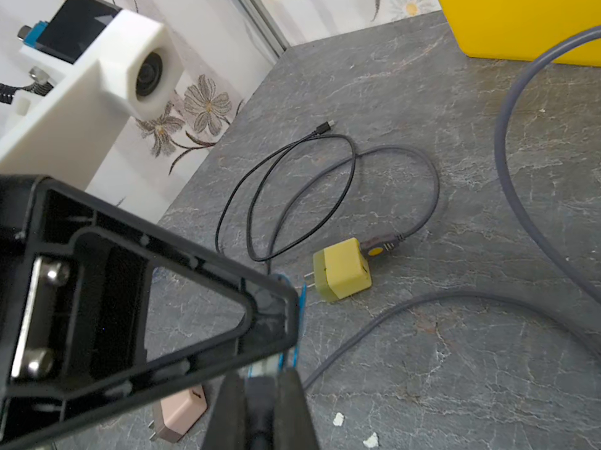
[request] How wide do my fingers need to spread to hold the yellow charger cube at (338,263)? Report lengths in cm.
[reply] about 4.8 centimetres
